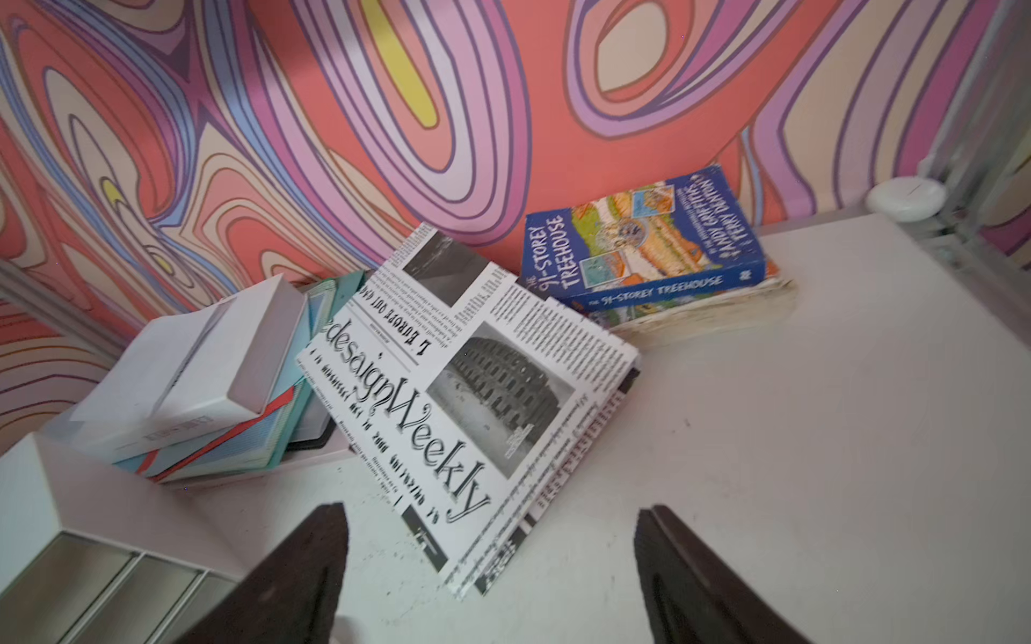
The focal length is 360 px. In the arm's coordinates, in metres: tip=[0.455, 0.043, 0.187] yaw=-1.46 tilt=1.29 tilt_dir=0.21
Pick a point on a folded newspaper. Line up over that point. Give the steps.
Folded newspaper: at (474, 413)
Going straight down, the gripper lands at: (591, 638)
Offset right in the image: about -0.056 m
Offset up in the image: about 0.114 m
Image right, in the arm's axes = (cos(yaw), sin(yaw)) = (cos(-1.46), sin(-1.46)) = (0.111, -0.994)
Image up, in the arm's axes = (-sin(yaw), cos(yaw)) = (0.994, 0.111)
Move = offset right * image right + offset up * image up = -0.056 * (0.111, -0.994) + 0.114 * (0.994, 0.111) = (0.107, 0.068) m
Target = tip + move = (0.455, 0.043) + (0.107, 0.068) = (0.562, 0.111) m
Length of the move = sqrt(0.107^2 + 0.068^2) = 0.127 m
Lined up already (within 0.02 m)? 0.127 >= 0.02, so no
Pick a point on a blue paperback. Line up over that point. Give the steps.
Blue paperback: at (647, 244)
Going straight down, the gripper lands at: (591, 638)
Offset right in the image: about 0.104 m
Offset up in the image: about 0.255 m
Image right, in the arm's axes = (cos(yaw), sin(yaw)) = (cos(-1.46), sin(-1.46)) = (0.111, -0.994)
Image up, in the arm's axes = (-sin(yaw), cos(yaw)) = (0.994, 0.111)
Move = offset right * image right + offset up * image up = 0.104 * (0.111, -0.994) + 0.255 * (0.994, 0.111) = (0.265, -0.075) m
Target = tip + move = (0.455, 0.043) + (0.265, -0.075) = (0.720, -0.032) m
Length of the move = sqrt(0.265^2 + (-0.075)^2) = 0.275 m
Lined up already (within 0.02 m)? 0.275 >= 0.02, so no
